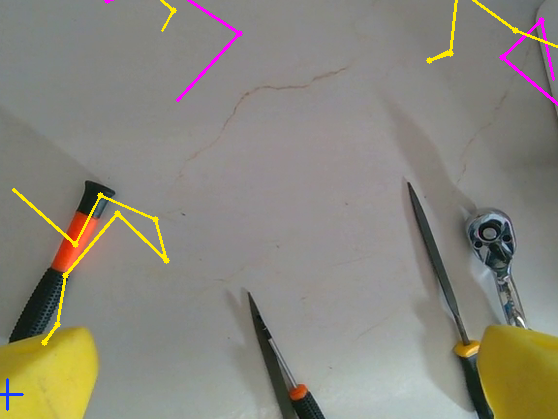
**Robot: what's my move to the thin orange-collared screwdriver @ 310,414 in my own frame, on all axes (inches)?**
It needs 0.6 inches to the right, 5.3 inches down and 3.1 inches forward.

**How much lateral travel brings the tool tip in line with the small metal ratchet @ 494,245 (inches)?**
Around 5.4 inches to the right.

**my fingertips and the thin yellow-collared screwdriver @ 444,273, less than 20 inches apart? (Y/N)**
Y.

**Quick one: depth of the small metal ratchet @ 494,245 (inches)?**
Looks like 9.7 inches.

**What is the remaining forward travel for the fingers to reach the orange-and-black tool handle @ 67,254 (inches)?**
3.7 inches along the approach axis.

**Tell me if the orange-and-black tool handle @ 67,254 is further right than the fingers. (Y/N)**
N.

